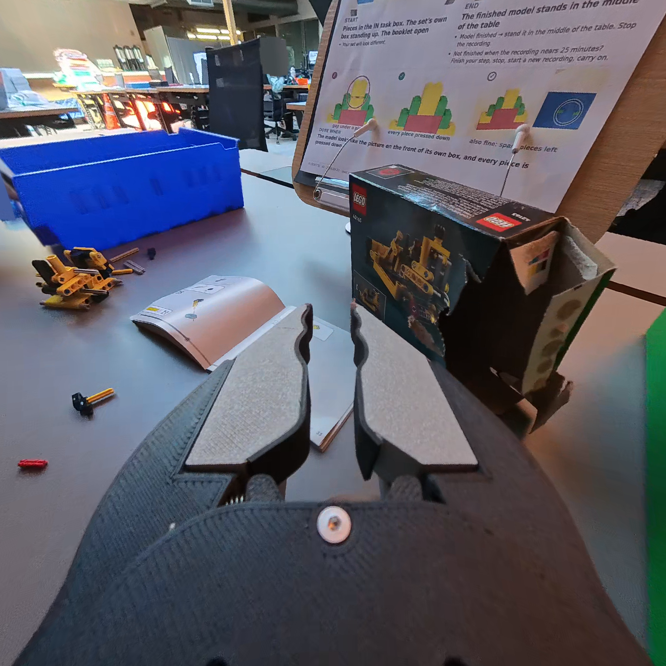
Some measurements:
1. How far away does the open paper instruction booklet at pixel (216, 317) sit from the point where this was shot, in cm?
~25.0 cm
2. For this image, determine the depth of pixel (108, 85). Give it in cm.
~464.9 cm
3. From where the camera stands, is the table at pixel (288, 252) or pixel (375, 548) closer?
pixel (375, 548)
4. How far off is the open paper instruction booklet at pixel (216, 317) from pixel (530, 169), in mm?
~293 mm
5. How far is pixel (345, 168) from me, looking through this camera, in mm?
~325 mm
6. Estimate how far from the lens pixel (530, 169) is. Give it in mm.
~229 mm
